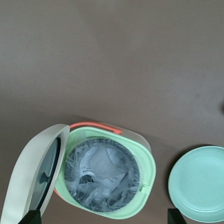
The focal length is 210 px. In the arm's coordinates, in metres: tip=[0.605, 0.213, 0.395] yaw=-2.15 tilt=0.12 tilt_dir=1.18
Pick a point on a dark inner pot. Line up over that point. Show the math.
Dark inner pot: at (101, 174)
Going straight down, the gripper lands at: (131, 141)
Offset right in the image ~ -0.052 m
Offset up in the image ~ -0.053 m
Image right, in the arm's axes = (cos(yaw), sin(yaw)) = (cos(-2.15), sin(-2.15)) = (-0.547, -0.837)
Image up, in the arm's axes = (-sin(yaw), cos(yaw)) = (0.837, -0.547)
Move = offset right * image right + offset up * image up = -0.052 * (-0.547, -0.837) + (-0.053) * (0.837, -0.547) = (-0.016, 0.073) m
Target = tip + move = (0.605, 0.213) + (-0.016, 0.073) = (0.589, 0.286) m
Length of the move = sqrt((-0.016)**2 + 0.073**2) = 0.075 m
Already lined up (within 0.02 m)? 0.075 >= 0.02, so no
